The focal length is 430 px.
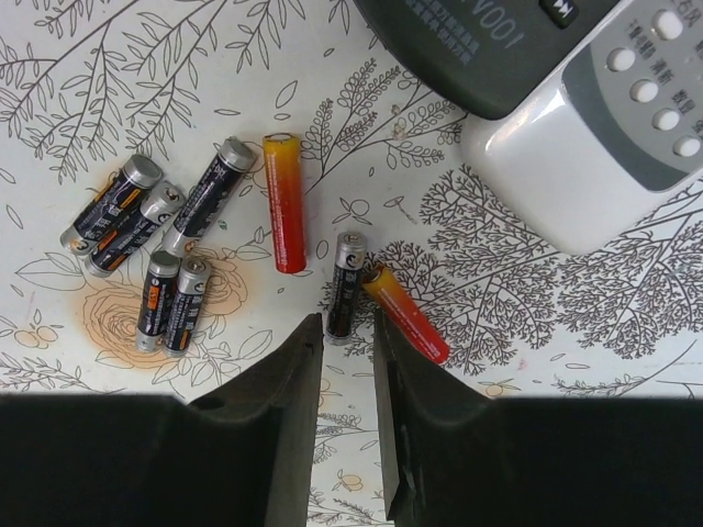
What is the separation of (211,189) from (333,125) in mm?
40

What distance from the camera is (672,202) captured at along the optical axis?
12.9 cm

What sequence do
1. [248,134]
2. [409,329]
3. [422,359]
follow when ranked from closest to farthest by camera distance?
[422,359], [248,134], [409,329]

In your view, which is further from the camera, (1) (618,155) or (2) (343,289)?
(2) (343,289)

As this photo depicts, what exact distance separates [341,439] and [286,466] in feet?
0.435

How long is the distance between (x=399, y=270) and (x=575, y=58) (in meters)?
0.078

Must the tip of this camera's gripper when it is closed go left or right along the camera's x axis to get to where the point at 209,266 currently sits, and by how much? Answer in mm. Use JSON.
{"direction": "left", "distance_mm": 48}

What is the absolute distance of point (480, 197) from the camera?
13.2 centimetres

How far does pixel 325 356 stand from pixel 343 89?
9.9cm

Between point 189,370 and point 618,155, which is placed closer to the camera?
point 618,155

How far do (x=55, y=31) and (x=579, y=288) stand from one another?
176mm

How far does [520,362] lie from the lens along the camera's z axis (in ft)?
0.548

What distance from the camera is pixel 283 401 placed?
0.077 meters

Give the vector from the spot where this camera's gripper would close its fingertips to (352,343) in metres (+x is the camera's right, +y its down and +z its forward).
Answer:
(0.001, 0.010, 0.017)

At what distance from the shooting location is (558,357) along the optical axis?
16.5cm

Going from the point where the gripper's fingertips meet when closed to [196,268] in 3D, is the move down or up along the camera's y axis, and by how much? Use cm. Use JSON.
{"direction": "up", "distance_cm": 1.9}

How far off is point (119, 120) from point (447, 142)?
9.6cm

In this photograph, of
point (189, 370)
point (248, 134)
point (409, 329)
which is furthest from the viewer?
point (189, 370)

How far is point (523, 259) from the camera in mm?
143

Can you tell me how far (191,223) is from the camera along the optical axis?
0.132 metres

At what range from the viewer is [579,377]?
0.169 metres

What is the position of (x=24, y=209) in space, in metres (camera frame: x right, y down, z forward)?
(-0.110, -0.020, 0.143)

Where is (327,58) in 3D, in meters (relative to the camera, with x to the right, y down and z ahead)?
(-0.006, -0.056, 0.114)

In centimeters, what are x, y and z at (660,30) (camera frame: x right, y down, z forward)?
(6.6, -5.1, 9.1)

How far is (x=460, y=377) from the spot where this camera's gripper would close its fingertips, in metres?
0.056

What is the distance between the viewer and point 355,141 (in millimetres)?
125
